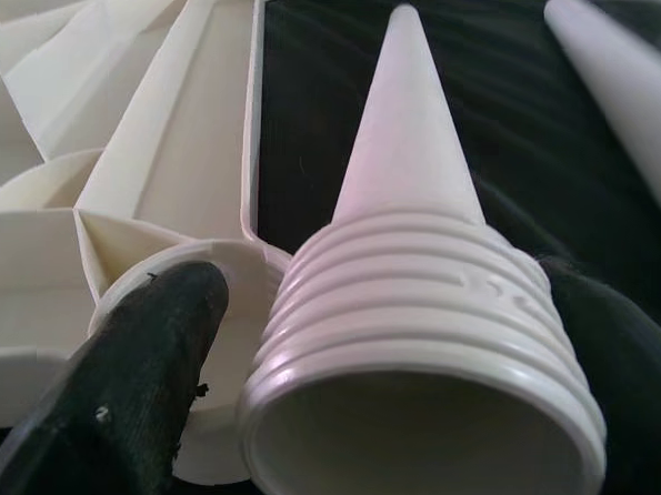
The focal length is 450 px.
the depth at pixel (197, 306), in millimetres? 78 millimetres
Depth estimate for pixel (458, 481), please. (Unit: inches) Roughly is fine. 3 inches
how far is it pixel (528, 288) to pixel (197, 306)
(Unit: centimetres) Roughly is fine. 5 centimetres
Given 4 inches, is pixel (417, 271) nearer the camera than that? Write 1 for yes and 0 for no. 1
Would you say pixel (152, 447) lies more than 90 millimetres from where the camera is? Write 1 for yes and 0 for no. 0
